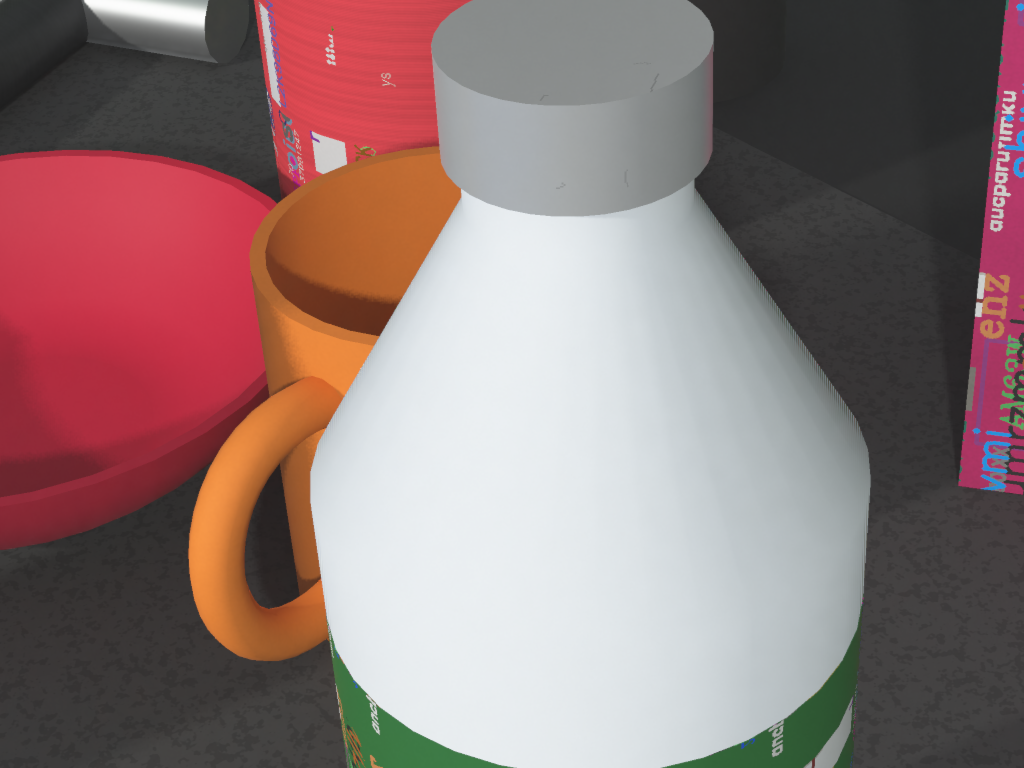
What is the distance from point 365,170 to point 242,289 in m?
0.088

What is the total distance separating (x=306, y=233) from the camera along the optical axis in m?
0.407

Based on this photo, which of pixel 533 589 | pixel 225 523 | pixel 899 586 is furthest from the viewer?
pixel 899 586

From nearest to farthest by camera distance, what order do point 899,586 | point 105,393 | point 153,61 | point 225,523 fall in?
point 225,523, point 899,586, point 105,393, point 153,61

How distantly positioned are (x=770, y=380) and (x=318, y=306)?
7.96 inches

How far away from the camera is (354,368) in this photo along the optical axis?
0.365 metres

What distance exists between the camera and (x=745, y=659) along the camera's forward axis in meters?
0.228

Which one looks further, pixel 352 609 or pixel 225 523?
pixel 225 523

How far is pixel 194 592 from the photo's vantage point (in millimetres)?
364

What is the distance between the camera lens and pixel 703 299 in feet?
0.731

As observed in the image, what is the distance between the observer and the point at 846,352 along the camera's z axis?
0.490 m

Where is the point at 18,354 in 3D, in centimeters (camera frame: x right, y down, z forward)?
(-12.1, -0.7, 50.1)

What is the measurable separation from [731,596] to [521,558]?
0.93 inches

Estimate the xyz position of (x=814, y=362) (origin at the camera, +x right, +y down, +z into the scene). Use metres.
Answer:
(0.036, -0.003, 0.245)

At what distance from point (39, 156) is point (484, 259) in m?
0.315

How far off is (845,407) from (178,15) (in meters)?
0.410

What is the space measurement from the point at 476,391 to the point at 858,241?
1.062ft

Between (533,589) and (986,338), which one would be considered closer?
(533,589)

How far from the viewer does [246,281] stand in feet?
1.604

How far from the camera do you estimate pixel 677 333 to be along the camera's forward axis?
0.724 feet

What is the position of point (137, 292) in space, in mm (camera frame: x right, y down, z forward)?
(-93, -23, 507)

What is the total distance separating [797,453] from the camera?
0.756ft

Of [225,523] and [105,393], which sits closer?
[225,523]
